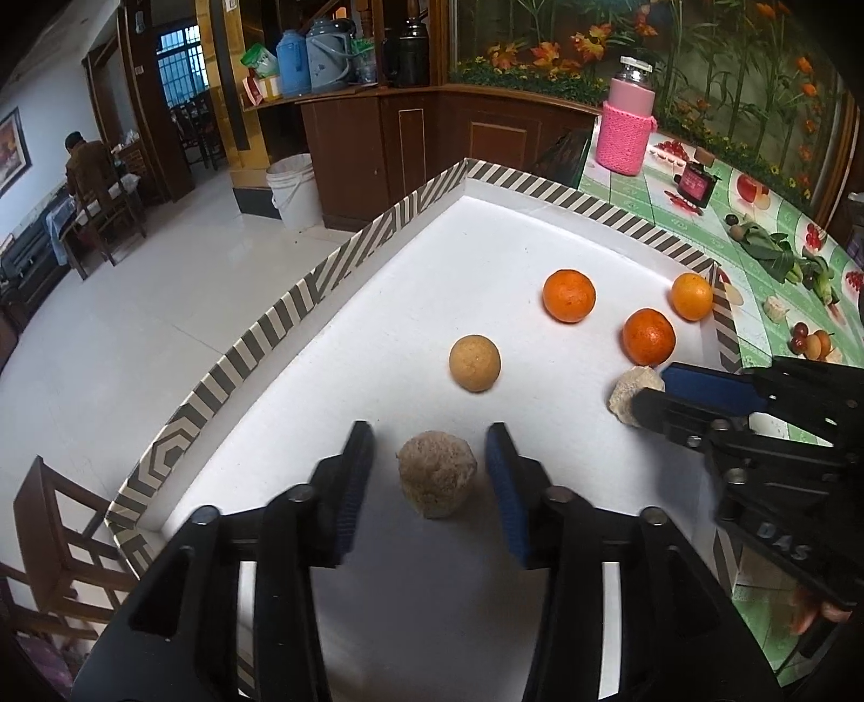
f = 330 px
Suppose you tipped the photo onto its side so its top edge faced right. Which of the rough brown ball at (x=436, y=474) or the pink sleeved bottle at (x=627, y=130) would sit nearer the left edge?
The rough brown ball

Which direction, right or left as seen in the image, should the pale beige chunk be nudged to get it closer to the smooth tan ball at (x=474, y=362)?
Left

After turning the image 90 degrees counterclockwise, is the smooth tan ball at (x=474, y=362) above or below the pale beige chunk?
Below

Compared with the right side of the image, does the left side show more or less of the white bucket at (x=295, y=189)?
More

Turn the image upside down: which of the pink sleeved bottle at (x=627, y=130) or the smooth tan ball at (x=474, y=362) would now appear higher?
The smooth tan ball

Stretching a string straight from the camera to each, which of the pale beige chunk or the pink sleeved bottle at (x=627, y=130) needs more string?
The pink sleeved bottle

